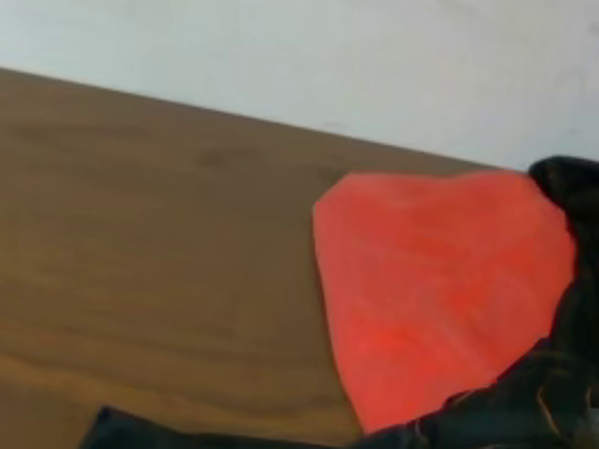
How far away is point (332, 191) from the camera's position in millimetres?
482

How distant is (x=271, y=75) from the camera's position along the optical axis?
0.579 m

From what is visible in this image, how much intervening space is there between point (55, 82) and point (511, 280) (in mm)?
364

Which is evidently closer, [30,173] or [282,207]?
[30,173]

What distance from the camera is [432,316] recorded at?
413mm

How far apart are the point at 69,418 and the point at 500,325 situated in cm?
24.1

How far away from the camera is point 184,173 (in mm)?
492

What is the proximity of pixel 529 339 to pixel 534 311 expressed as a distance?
0.099 feet

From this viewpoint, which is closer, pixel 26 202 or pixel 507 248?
pixel 26 202

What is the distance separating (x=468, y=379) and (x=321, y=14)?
302 mm

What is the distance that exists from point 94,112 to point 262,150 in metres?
0.129

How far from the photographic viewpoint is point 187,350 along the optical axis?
0.353m

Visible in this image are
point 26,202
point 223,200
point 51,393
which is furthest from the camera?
point 223,200

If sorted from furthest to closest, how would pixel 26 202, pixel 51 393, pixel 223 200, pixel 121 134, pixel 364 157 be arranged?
pixel 364 157 → pixel 121 134 → pixel 223 200 → pixel 26 202 → pixel 51 393

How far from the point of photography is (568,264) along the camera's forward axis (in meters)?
0.497

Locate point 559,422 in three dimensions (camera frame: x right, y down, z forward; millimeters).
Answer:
(114, 88, 348)

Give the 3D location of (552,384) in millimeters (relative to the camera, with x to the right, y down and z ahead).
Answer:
(118, 76, 370)

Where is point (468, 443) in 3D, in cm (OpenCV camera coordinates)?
(7.0, 9.3, 32.7)

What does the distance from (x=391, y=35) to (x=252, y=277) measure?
25.1cm

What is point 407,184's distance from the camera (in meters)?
0.500

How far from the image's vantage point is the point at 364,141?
2.014 ft

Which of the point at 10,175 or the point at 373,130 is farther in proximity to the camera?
the point at 373,130

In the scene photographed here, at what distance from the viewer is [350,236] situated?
1.477ft
